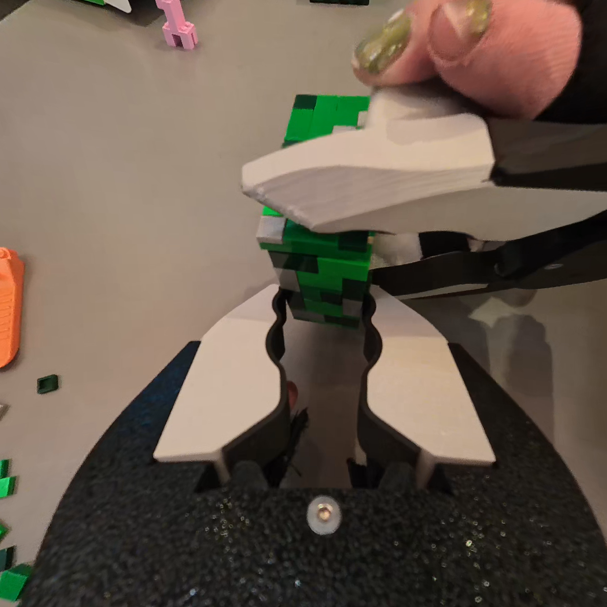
Question: Estimate the real-world distance between the point at <293, 39> and the point at <23, 35>. (Unit: cm) Roughly is fine.
Answer: It comes to 25 centimeters.

Question: What is the distance between the camera and the point at <293, 39>, in cm? Roughly is fine.
Answer: It's 30 centimeters away.

Question: depth of the point at <590, 221>
(Unit: cm) Roughly is fine.
Answer: Depth: 8 centimeters.

